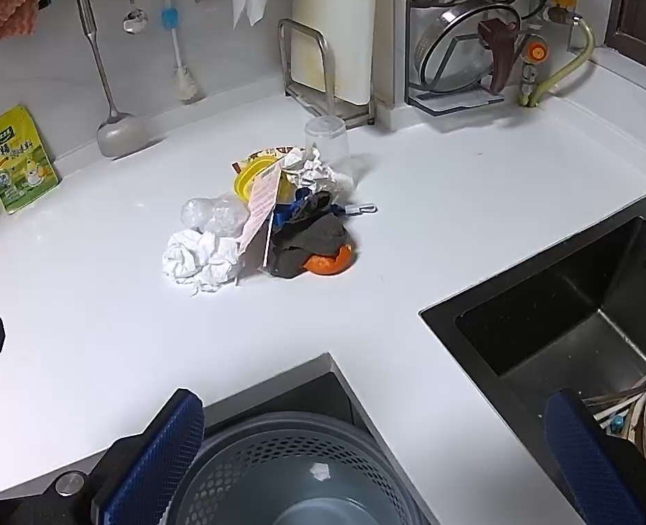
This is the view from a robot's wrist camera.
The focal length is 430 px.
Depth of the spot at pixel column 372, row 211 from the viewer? approx. 0.519 m
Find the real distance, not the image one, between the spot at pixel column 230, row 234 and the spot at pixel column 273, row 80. approx. 0.435 m
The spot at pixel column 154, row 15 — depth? approx. 0.606 m
